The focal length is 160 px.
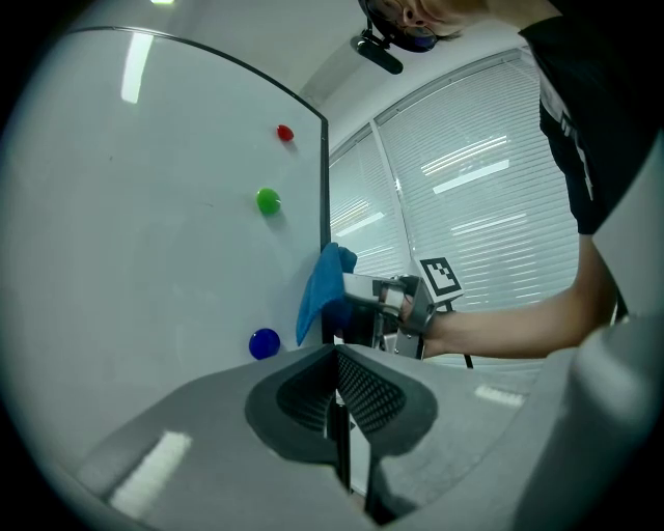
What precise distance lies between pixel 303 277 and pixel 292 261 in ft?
0.073

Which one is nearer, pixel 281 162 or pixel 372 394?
pixel 372 394

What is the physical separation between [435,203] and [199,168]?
2.295 feet

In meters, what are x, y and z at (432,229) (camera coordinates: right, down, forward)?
(0.385, -0.137, 0.542)

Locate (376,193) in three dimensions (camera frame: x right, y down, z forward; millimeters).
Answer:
(222, -368, 748)

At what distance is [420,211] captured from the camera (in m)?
0.578

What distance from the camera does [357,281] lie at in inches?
6.84

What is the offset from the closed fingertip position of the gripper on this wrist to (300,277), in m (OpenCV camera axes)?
(-0.044, -0.039, 0.063)

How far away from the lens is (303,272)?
6.98 inches

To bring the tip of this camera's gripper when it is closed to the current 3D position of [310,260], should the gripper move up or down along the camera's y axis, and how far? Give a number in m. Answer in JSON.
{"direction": "up", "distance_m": 0.058}

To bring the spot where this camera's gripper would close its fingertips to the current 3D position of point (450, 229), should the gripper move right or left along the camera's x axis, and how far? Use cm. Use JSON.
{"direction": "right", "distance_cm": 42.6}

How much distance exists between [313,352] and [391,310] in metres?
0.109

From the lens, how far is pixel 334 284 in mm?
156

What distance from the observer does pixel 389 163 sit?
68.4cm

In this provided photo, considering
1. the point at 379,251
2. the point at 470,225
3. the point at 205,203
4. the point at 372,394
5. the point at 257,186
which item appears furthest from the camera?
the point at 379,251

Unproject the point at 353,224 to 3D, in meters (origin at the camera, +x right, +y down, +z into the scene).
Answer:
(0.113, -0.225, 0.847)

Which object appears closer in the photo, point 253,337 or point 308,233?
point 253,337

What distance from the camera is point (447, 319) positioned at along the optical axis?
0.569ft

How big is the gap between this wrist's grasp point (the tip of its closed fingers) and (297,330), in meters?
0.061

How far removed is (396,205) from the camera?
2.082 feet

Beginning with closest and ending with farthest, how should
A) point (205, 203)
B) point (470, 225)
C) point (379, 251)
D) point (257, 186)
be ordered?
point (205, 203) → point (257, 186) → point (470, 225) → point (379, 251)

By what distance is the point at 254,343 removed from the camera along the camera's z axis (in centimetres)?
11.6

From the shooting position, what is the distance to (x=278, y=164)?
6.94 inches

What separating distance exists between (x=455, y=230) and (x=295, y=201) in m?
0.574

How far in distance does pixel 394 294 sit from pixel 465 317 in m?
0.112

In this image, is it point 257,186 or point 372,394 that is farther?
point 257,186

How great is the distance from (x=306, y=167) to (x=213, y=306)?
0.720 ft
